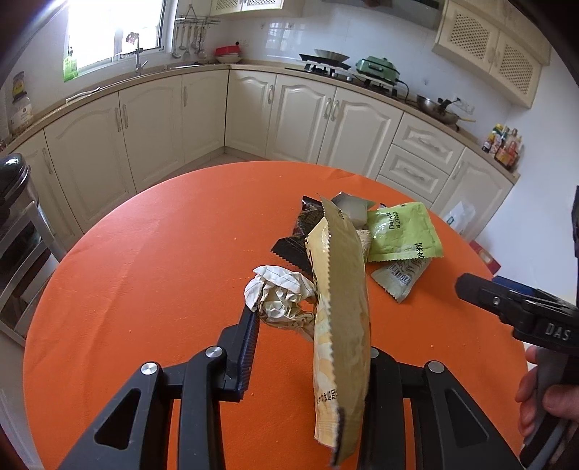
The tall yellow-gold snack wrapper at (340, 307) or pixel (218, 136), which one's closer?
tall yellow-gold snack wrapper at (340, 307)

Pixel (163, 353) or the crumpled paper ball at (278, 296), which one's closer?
crumpled paper ball at (278, 296)

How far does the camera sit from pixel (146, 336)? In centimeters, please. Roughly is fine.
15

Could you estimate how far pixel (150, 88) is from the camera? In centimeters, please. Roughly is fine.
87

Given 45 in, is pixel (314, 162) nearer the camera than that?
no

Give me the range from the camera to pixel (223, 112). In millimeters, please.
1533

